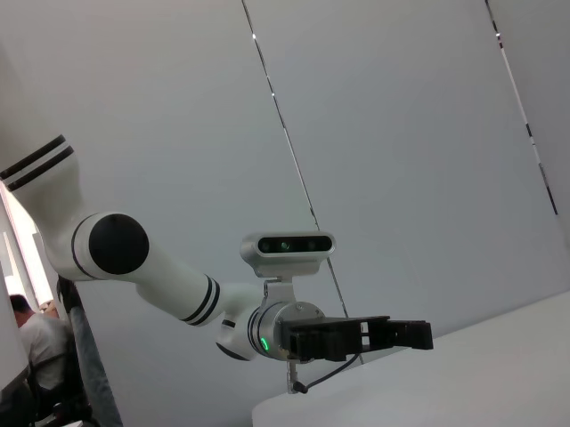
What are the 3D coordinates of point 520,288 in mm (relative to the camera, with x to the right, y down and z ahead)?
(397, 128, 942)

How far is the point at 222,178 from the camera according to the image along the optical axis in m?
0.907

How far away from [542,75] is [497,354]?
0.472 metres

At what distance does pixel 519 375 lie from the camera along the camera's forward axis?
0.669 meters

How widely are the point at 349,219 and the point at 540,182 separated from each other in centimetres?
33.5

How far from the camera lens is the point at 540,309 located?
902 millimetres

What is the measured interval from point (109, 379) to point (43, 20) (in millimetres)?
592

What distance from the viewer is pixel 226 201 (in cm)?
90.8

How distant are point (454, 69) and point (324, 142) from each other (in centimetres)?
25.3

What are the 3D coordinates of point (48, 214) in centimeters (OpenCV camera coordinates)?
(-23.9, 0.0, 53.7)

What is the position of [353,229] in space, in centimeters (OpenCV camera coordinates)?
(10.7, 2.6, 92.7)

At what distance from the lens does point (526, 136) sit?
0.934 meters

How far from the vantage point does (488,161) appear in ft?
3.065

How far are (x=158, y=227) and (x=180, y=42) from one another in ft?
1.016

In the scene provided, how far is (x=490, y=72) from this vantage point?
3.036ft

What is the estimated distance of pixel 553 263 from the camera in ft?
3.097

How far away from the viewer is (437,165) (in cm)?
93.2

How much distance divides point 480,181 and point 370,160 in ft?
0.638
